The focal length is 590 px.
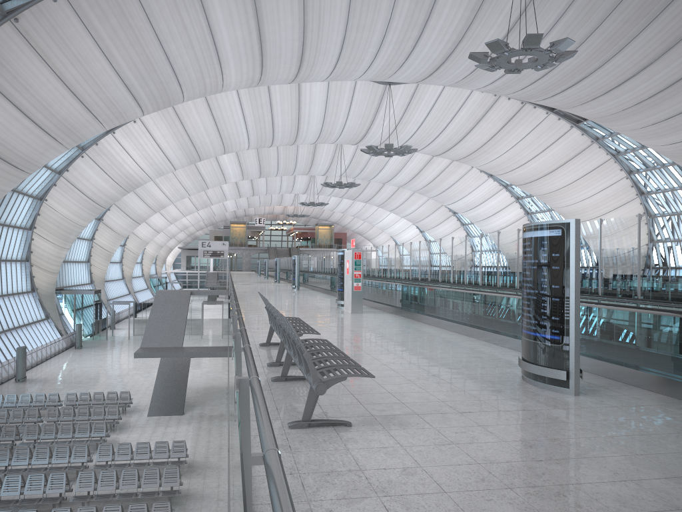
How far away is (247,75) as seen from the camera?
2966cm

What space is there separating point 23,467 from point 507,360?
1641 centimetres

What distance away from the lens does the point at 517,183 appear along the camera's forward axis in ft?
176

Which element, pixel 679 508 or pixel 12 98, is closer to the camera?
pixel 679 508

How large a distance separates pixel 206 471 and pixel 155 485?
265 cm

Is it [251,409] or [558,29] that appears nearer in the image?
[251,409]

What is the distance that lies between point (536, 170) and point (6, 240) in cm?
4033

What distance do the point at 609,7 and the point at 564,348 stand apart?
83.9 ft

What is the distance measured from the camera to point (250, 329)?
12340mm

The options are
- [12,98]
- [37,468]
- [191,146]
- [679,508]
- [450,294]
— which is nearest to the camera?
[679,508]

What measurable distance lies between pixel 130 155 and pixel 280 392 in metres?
39.5

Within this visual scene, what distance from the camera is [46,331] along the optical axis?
4264 centimetres

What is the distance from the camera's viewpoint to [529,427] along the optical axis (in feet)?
16.5

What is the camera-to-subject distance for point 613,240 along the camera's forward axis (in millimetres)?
9764

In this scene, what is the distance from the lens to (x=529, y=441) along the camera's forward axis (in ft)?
15.1

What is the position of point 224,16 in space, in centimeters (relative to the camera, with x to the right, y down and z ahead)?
(-488, -999, 2465)

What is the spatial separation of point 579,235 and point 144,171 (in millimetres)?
42389

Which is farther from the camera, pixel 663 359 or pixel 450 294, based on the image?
pixel 450 294

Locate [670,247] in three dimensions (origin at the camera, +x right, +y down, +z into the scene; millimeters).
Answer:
(4744, -120, 8508)

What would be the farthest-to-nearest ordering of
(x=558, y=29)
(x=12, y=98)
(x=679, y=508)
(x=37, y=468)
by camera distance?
1. (x=558, y=29)
2. (x=12, y=98)
3. (x=37, y=468)
4. (x=679, y=508)

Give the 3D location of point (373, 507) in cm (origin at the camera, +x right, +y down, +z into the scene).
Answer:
(18, 141, 332)

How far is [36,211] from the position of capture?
40892 millimetres

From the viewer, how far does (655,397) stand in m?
6.26
